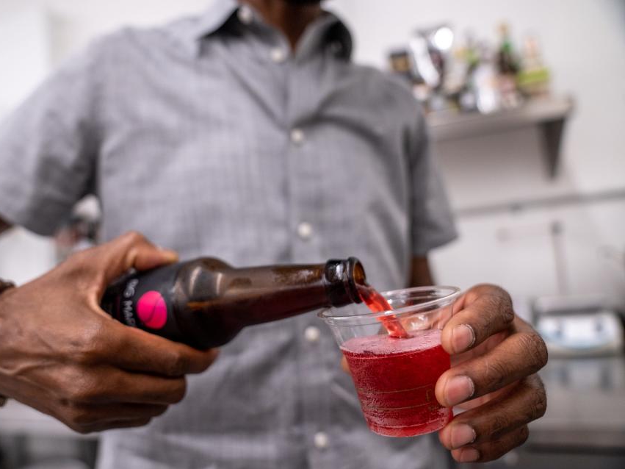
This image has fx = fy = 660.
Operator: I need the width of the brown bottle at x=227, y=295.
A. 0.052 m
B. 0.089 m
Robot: A
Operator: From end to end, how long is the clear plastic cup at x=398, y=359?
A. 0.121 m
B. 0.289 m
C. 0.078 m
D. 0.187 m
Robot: C
